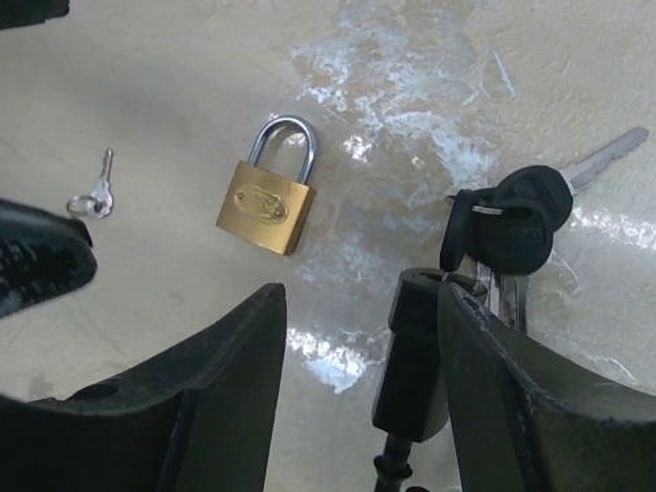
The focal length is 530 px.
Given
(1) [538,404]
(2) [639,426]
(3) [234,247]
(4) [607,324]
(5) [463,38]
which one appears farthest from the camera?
(3) [234,247]

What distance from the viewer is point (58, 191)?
0.282 m

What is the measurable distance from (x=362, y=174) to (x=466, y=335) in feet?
0.415

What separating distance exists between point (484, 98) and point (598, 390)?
0.157 metres

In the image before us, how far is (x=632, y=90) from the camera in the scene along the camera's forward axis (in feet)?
0.610

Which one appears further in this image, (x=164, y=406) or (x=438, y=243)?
(x=438, y=243)

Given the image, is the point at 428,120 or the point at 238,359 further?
the point at 428,120

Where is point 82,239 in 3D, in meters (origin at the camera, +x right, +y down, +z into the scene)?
(-0.038, -0.001, 0.083)

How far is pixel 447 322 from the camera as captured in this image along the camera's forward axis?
5.23 inches

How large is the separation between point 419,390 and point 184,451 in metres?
0.098

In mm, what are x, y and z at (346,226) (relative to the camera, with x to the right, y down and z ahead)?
(8, -9, 224)

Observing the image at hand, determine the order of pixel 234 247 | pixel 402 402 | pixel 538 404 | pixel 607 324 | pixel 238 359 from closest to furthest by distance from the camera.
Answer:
1. pixel 538 404
2. pixel 238 359
3. pixel 402 402
4. pixel 607 324
5. pixel 234 247

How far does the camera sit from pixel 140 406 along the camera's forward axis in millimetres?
67

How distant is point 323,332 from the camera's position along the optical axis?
0.742 feet

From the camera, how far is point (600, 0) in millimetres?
191

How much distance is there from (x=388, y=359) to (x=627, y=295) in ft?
0.312

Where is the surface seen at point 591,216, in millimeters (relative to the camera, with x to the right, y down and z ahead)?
(99, -11, 190)

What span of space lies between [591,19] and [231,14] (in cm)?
16.0

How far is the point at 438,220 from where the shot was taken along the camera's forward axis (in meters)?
0.210

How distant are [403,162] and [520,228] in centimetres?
5.9

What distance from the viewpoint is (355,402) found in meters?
0.220

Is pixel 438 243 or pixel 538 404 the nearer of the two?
pixel 538 404

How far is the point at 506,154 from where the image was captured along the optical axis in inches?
7.93
